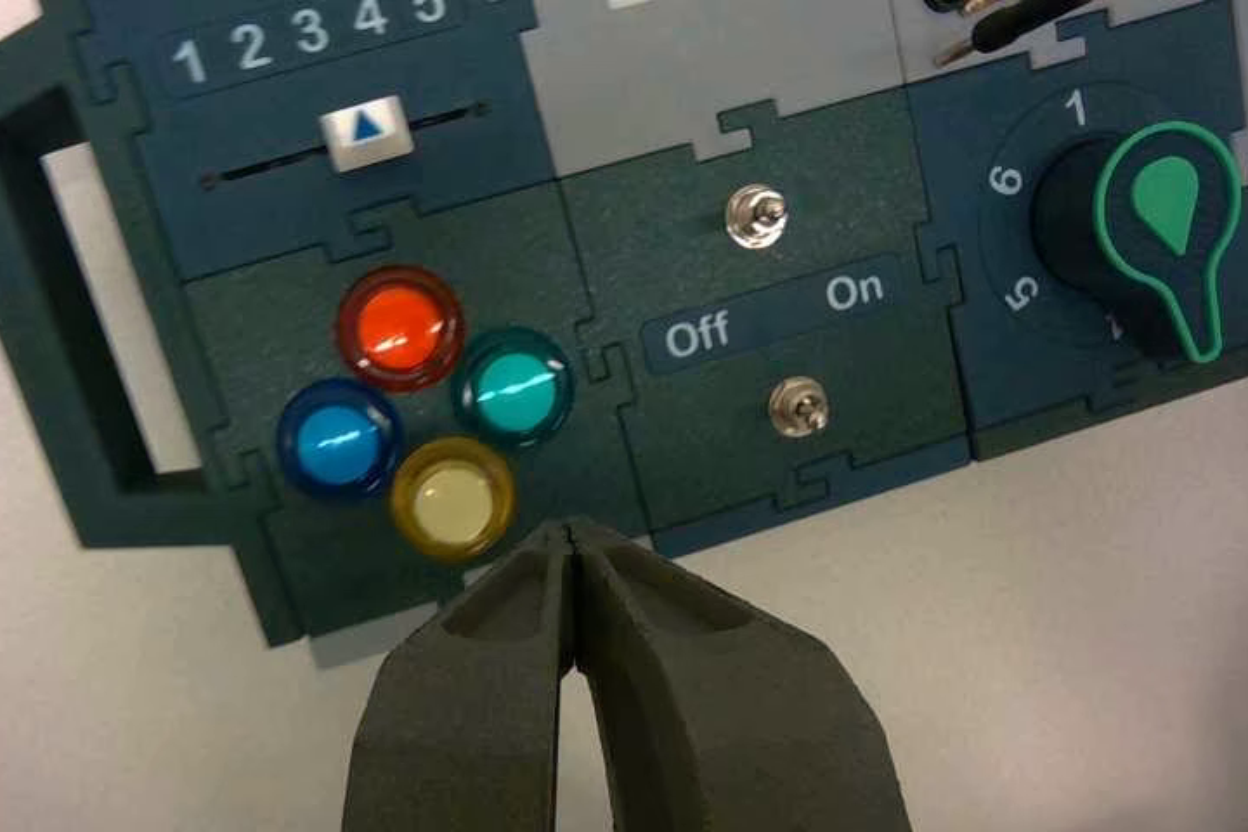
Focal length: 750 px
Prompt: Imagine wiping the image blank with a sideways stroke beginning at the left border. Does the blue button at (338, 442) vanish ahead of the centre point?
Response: yes

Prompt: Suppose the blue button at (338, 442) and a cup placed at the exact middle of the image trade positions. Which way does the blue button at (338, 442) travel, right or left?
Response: right

